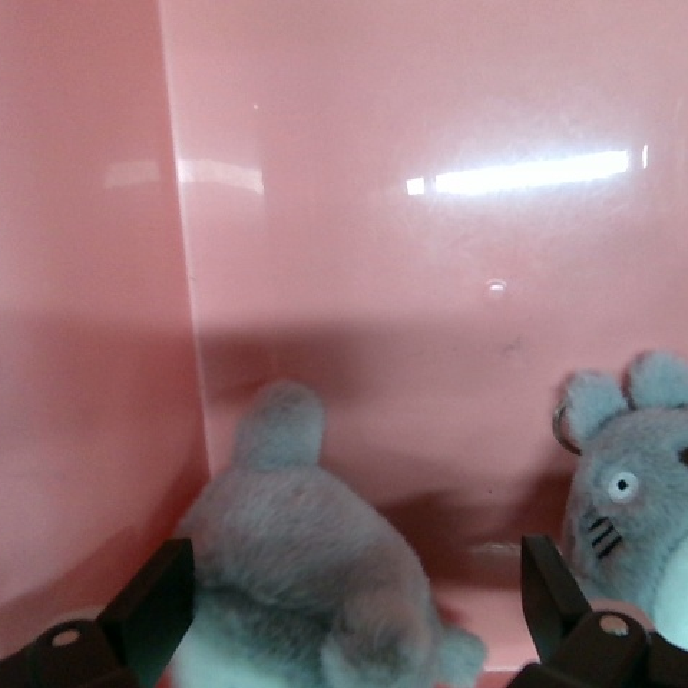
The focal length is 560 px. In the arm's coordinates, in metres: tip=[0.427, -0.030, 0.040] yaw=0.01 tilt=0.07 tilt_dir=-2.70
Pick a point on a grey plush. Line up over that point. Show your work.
Grey plush: at (307, 574)
Where the gripper would land: (357, 548)
Gap right in the image ≈ -0.010 m
Gap up in the image ≈ 0.005 m, after correcting for the viewing angle (in raw pixels, the point is below the landing spot)
Image right, in the arm's axes = (cos(yaw), sin(yaw)) = (cos(0.01), sin(0.01)) = (1.000, 0.010)
Image up, in the arm's axes = (-sin(yaw), cos(yaw)) = (-0.010, 1.000)
Move = gap right · image right + gap up · image up = -0.010 · (1.000, 0.010) + 0.005 · (-0.010, 1.000) = (-0.010, 0.005) m
New position = tip + move = (0.427, -0.030) + (-0.010, 0.005) = (0.417, -0.025) m
Length of the move = √((-0.010)² + 0.005²) = 0.011 m
Lined up before the move (within 0.02 m)? 0.011 < 0.02, so yes
